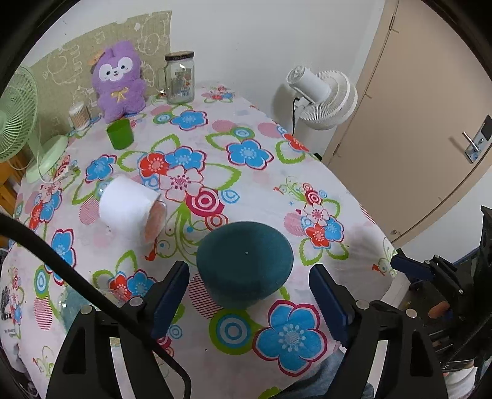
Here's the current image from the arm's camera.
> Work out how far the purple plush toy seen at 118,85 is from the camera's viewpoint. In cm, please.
Looks like 29.6 centimetres.
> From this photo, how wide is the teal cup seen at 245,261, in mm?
I'd estimate 60 millimetres.
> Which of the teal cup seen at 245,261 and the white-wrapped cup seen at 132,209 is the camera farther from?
It's the white-wrapped cup.
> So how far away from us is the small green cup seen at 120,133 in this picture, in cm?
27.5 centimetres from the camera.
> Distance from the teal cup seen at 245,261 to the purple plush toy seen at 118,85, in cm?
The distance is about 49.6 centimetres.
